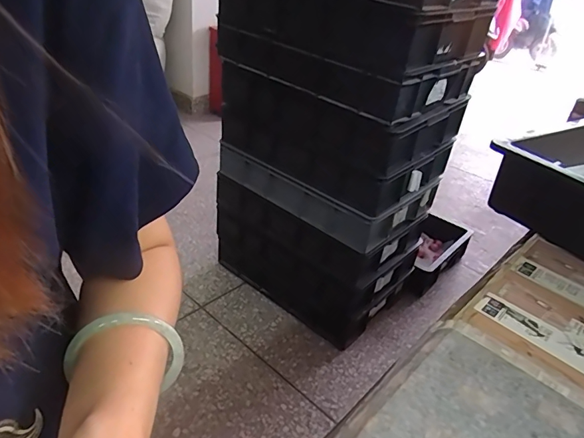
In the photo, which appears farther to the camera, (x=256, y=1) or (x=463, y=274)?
(x=463, y=274)

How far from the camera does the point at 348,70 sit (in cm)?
104.3

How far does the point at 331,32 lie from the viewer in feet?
3.398

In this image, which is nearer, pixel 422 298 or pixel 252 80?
pixel 252 80

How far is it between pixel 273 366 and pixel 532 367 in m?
1.007

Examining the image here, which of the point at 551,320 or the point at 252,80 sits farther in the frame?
the point at 252,80

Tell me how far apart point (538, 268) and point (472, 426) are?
0.836 ft

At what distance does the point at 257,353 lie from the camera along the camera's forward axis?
1.317 meters

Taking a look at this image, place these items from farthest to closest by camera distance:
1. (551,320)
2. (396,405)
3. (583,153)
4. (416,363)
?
1. (583,153)
2. (551,320)
3. (416,363)
4. (396,405)

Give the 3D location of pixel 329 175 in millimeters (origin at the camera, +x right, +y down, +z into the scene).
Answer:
(100, -117, 1161)

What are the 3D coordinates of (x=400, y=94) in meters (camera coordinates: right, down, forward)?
(0.239, -0.275, 0.959)

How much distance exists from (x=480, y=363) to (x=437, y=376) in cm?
4.2

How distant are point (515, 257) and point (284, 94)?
843 mm

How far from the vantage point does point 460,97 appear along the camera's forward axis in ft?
4.023

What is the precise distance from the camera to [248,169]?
1395 mm

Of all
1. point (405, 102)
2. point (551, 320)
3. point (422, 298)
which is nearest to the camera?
point (551, 320)

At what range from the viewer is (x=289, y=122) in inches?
47.80

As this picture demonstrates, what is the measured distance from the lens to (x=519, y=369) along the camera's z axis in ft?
1.168

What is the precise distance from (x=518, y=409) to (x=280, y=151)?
1025mm

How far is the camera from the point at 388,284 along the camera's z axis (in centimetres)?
142.5

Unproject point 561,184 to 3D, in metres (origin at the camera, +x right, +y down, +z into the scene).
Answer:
(0.306, -0.039, 0.499)

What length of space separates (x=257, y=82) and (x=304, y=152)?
0.256 meters

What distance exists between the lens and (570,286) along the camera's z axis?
469 mm
